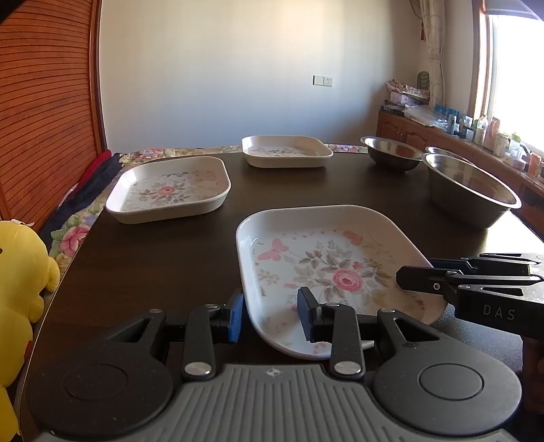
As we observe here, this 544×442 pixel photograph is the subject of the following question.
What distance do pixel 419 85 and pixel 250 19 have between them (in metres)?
1.601

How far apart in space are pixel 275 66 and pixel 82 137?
1518 mm

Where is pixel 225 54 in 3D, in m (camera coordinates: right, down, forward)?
(-0.379, -1.398, 1.546)

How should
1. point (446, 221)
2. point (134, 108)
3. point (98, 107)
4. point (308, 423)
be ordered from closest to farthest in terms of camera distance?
1. point (308, 423)
2. point (446, 221)
3. point (98, 107)
4. point (134, 108)

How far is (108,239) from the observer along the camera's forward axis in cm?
21.6

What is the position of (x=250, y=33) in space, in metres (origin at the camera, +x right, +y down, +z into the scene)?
(-0.185, -1.559, 1.478)

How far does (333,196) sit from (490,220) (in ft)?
0.729

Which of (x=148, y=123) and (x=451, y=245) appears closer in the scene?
(x=451, y=245)

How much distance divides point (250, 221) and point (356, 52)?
2.234m

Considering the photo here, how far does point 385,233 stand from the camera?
0.214 m

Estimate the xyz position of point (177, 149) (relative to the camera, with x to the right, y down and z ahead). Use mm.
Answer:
(-532, -480, 1267)

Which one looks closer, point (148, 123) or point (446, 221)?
point (446, 221)

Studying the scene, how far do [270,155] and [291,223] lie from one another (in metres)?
0.236

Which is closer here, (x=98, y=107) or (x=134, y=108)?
(x=98, y=107)

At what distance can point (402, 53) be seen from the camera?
1654 millimetres

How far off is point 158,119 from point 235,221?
6.461ft

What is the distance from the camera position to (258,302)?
15.9cm

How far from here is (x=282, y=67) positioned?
5.501 feet

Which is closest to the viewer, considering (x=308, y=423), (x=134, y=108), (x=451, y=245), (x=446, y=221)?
(x=308, y=423)

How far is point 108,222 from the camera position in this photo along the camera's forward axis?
241mm

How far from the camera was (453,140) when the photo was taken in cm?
122.5

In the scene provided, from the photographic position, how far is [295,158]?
35.3 cm

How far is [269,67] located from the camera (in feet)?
5.460
